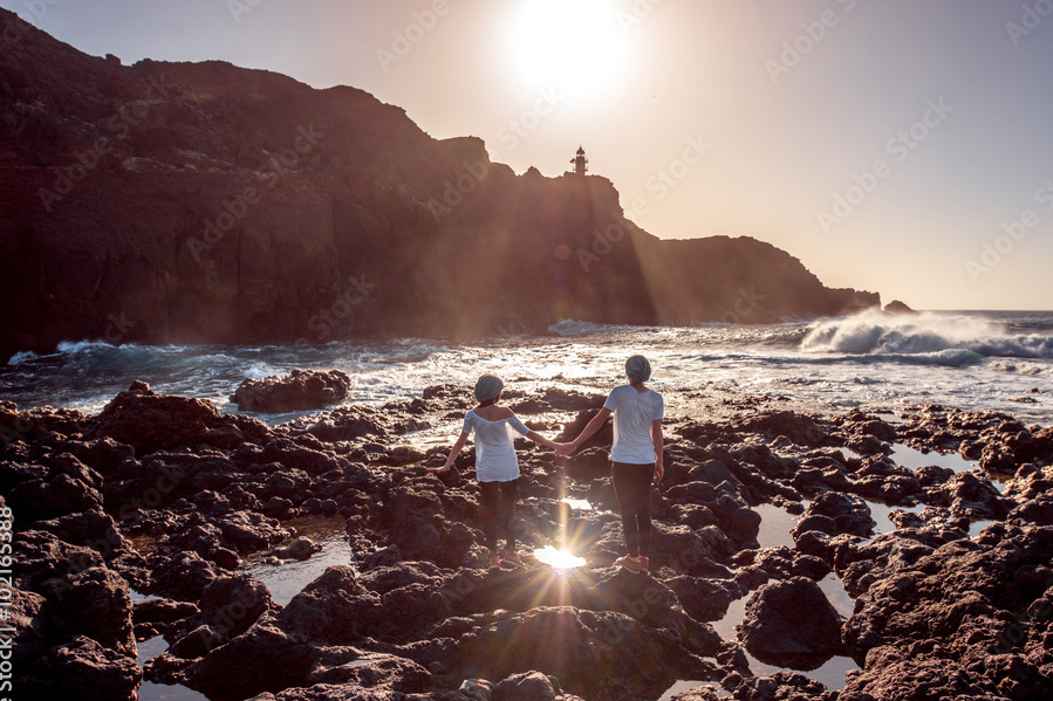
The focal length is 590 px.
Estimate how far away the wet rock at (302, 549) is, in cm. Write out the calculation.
Opposite edges: (282, 558), (310, 539)
Actual size ≈ 31.1 cm
Size in pixels = √((310 - 282)² + (558 - 539)²) = 34 px
Depth = focal length × actual size / size in pixels = 590 × 31.1 / 34 = 539.7 cm
